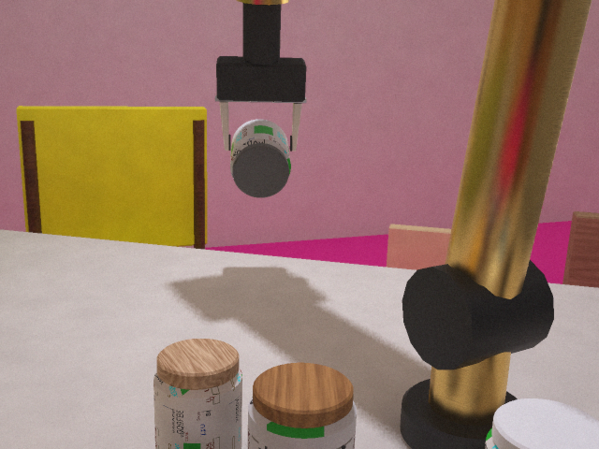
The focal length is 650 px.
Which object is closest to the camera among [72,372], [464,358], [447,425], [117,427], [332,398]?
[332,398]

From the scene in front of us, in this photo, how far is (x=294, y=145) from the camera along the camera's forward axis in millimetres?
953

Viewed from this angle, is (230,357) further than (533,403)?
Yes

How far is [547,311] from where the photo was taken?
0.584 meters

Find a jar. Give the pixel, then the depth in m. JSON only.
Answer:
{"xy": [260, 158], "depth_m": 0.907}

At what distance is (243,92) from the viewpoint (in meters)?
0.893

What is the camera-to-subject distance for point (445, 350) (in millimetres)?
570

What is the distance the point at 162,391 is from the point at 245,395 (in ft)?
0.585

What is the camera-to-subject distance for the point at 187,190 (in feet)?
5.281

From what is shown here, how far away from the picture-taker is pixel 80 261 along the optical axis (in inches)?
43.83

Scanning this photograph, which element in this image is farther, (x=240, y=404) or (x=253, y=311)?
(x=253, y=311)

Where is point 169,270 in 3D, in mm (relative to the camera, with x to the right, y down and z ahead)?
(-214, 77, 1082)

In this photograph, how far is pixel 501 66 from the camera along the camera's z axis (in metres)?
0.503

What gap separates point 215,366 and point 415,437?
203 mm

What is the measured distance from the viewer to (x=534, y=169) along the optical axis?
520 millimetres

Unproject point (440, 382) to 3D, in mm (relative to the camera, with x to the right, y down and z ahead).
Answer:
(131, 146, 604)

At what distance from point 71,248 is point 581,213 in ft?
4.261

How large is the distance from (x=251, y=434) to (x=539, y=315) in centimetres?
27.3
